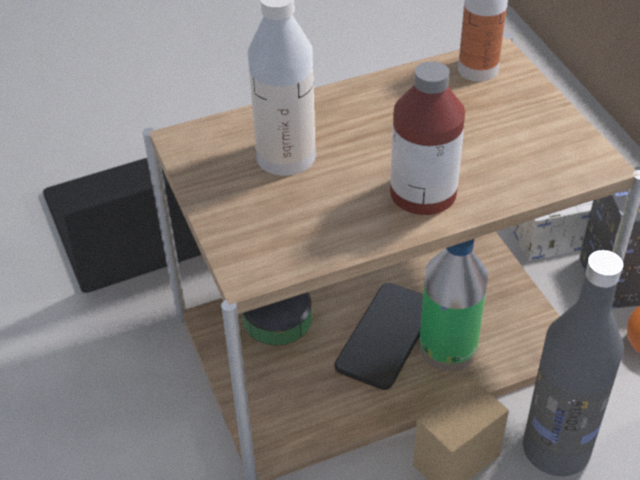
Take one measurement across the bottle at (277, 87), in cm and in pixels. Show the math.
True size ≈ 5.8 cm
Edges: (251, 88), (313, 86)
Size in pixels = √((313 − 251)² + (88 − 86)²) = 62 px
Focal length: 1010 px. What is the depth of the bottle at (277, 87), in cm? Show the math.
Distance from the camera = focal length × true size ÷ size in pixels = 1010 × 5.8 ÷ 62 = 94.5 cm
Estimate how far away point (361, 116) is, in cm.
107.0
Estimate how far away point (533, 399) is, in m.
1.069
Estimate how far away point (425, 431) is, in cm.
105.3
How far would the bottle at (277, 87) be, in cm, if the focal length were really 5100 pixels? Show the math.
Distance from the camera = focal length × true size ÷ size in pixels = 5100 × 5.8 ÷ 62 = 477.1 cm
